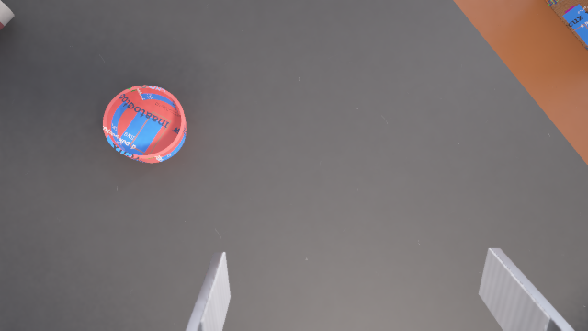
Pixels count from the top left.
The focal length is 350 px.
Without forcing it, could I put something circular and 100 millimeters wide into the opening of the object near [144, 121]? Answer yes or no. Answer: No.
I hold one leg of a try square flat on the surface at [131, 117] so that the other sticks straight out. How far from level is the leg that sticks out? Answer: 90°.
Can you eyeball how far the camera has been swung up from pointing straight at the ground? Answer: 15°.
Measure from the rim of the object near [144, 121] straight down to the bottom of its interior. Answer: 23 millimeters.
